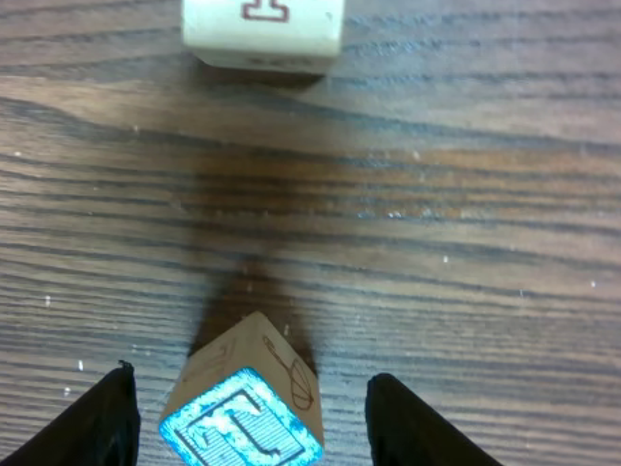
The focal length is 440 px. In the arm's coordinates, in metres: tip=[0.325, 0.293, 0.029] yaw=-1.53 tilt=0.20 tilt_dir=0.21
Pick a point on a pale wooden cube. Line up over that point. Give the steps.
Pale wooden cube: at (262, 30)
Spot straight below the gripper: (263, 384)
Offset right in the picture ≈ -0.001 m
Offset up in the picture ≈ 0.074 m
Picture right, in the arm's axes = (cos(yaw), sin(yaw)) = (cos(-1.53), sin(-1.53)) = (0.041, -0.999)
Picture up, in the arm's axes = (-sin(yaw), cos(yaw)) = (0.999, 0.041)
Move = offset right × picture right + offset up × picture up = -0.001 × (0.041, -0.999) + 0.074 × (0.999, 0.041) = (0.074, 0.004) m
New position = tip + move = (0.325, 0.293) + (0.074, 0.004) = (0.399, 0.297) m
Distance to move = √(0.074² + 0.004²) = 0.074 m
Already lined up (within 0.02 m)? 0.074 ≥ 0.02, so no
